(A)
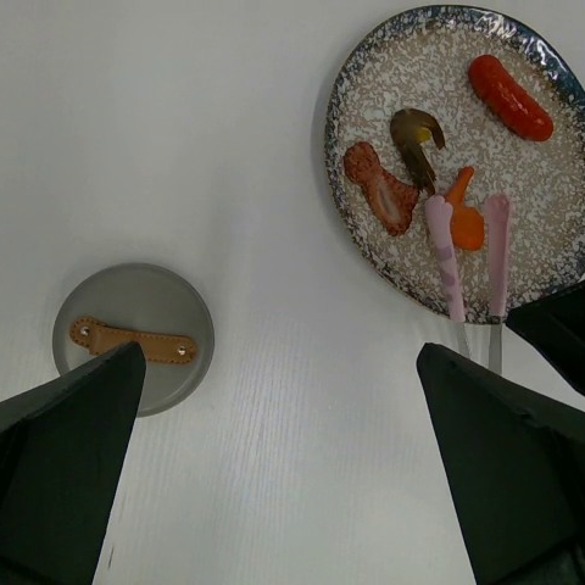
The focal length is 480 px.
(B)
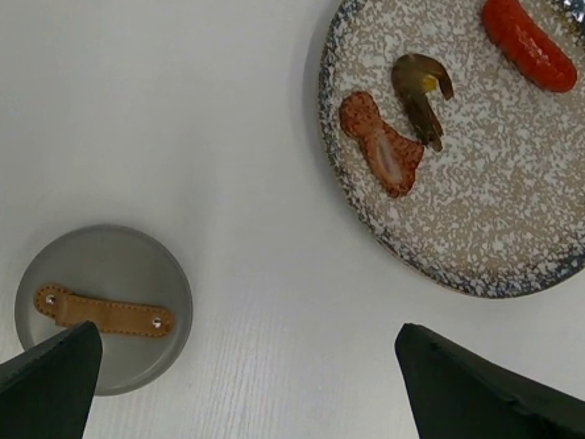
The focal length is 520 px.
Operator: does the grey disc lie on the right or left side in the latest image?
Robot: Left
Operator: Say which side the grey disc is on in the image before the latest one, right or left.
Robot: Left
